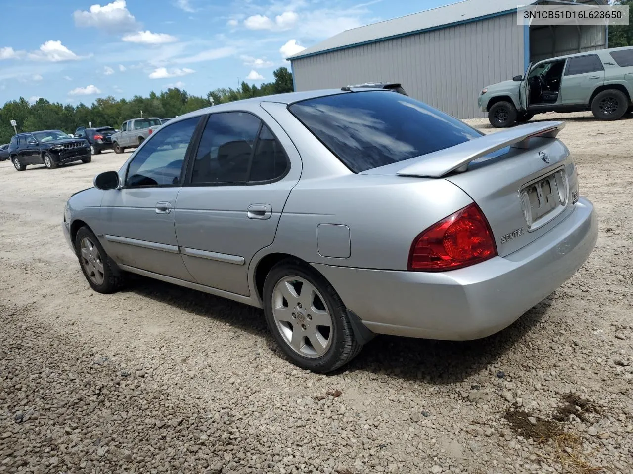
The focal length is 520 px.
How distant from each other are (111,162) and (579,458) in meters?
22.8

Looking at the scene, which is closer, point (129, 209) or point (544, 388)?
point (544, 388)

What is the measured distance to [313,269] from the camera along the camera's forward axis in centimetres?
284

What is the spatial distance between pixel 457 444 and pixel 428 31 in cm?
2286

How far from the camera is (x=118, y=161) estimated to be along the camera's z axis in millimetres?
22562

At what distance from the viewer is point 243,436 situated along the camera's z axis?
2.60 m

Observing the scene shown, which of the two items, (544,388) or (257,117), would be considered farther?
(257,117)

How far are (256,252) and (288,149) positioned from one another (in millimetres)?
635

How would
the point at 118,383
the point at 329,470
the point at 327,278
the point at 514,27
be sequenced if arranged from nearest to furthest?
the point at 329,470 → the point at 327,278 → the point at 118,383 → the point at 514,27

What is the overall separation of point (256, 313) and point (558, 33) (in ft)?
93.8

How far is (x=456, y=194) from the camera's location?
2.35 metres

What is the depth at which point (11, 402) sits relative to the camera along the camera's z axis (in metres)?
3.14

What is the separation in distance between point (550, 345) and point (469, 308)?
1042 millimetres

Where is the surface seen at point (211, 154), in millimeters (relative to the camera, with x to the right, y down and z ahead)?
(-726, -569, 3600)

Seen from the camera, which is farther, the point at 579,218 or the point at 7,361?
the point at 7,361

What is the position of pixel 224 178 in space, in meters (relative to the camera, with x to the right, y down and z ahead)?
(-0.60, -0.38, 3.42)

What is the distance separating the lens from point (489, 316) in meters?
2.41

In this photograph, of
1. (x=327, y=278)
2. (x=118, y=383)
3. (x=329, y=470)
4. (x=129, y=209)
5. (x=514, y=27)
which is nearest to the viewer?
(x=329, y=470)

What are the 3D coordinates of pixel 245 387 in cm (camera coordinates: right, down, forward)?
(-42, 89, 306)

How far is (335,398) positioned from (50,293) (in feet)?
12.1

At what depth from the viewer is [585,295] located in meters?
3.69

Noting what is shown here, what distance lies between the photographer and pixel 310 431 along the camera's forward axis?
2.59 meters

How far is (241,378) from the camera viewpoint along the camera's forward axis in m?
3.17
